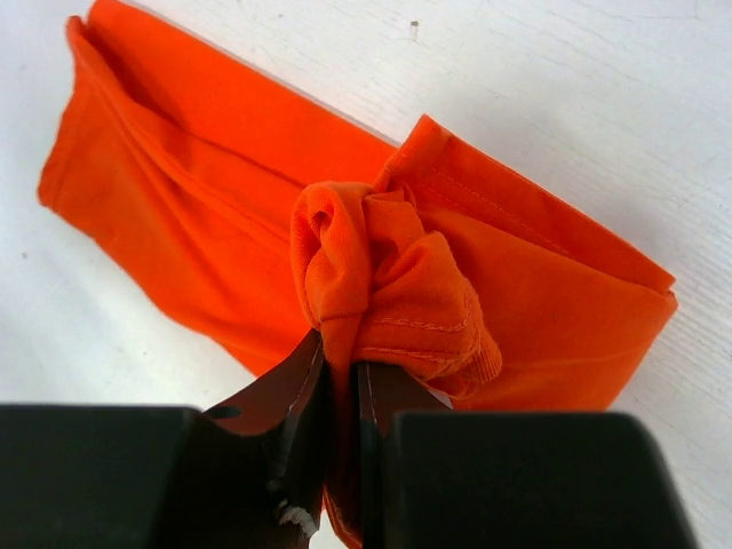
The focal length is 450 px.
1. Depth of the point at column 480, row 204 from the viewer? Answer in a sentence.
Looking through the camera, the point at column 480, row 204 is about 16.7 centimetres away.
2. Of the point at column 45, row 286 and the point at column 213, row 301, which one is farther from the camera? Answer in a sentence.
Between the point at column 213, row 301 and the point at column 45, row 286, the one lying at greater depth is the point at column 45, row 286.
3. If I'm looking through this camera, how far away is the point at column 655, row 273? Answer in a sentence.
The point at column 655, row 273 lies at roughly 16.3 centimetres from the camera.
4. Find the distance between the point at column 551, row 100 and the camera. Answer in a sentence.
In this image, the depth of the point at column 551, row 100 is roughly 19.9 centimetres.
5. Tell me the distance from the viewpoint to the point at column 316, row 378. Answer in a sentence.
From the viewpoint of this photo, the point at column 316, row 378 is 9.5 centimetres away.
